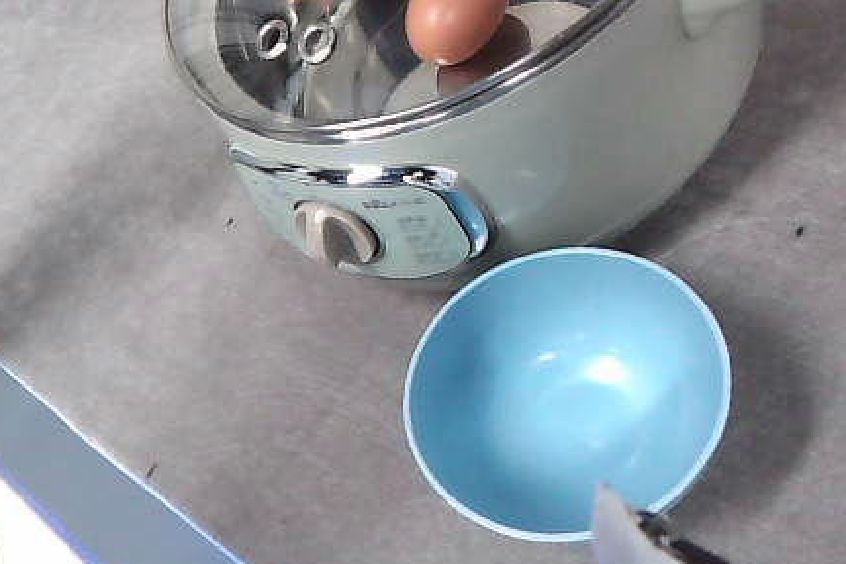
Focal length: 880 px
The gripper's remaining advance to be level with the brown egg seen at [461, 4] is 12.4 inches.
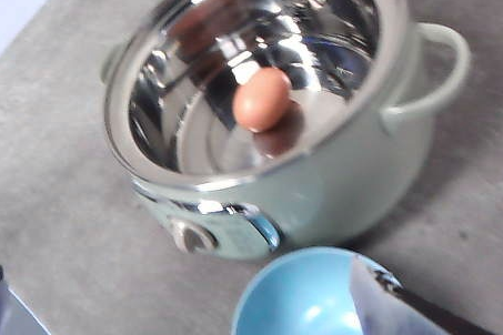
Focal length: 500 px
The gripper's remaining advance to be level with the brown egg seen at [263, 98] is 11.3 inches.
